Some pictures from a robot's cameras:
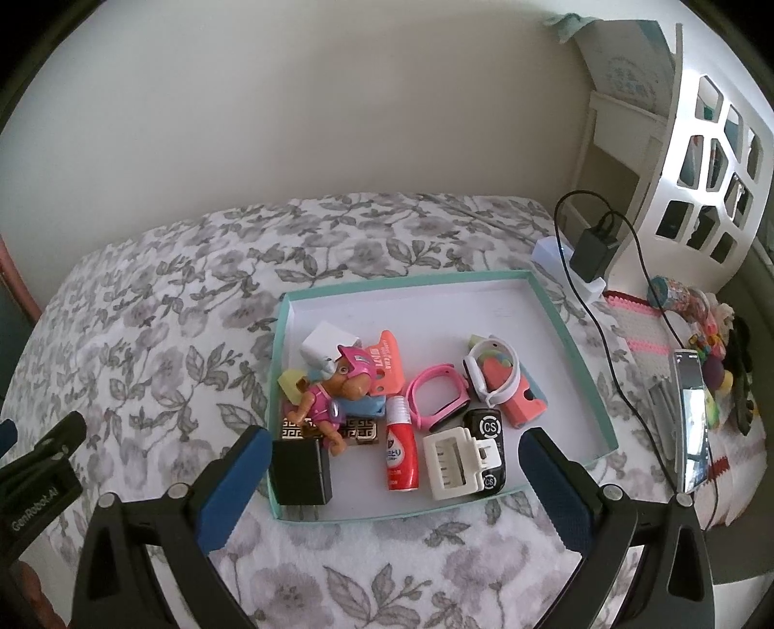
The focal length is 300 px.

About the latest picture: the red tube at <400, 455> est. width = 2.2 cm.
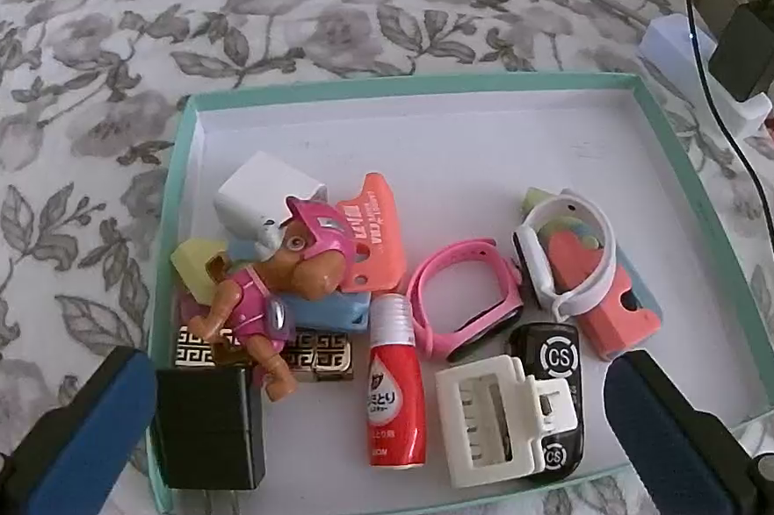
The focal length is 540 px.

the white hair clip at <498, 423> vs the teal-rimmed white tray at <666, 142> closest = The white hair clip.
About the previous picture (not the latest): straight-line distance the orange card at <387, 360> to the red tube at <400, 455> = 8.2 cm.
